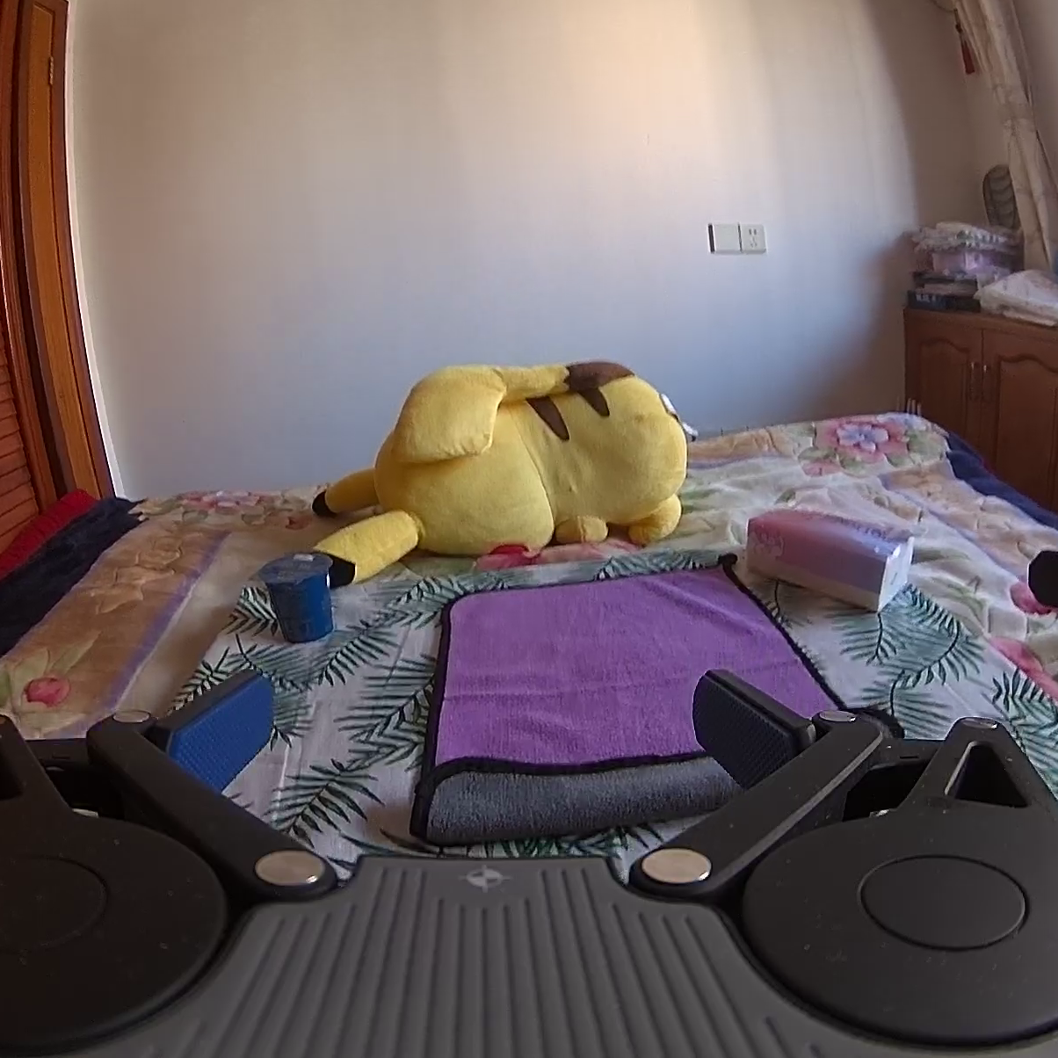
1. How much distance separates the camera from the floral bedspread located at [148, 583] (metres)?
Somewhere near 0.684 metres.
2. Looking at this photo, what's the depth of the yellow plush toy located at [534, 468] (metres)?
0.758 metres from the camera.
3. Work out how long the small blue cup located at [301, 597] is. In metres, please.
0.081 metres, roughly.
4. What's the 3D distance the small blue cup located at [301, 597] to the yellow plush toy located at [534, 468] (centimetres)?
approx 32.5 centimetres
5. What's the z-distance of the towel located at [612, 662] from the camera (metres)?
About 0.487 metres.
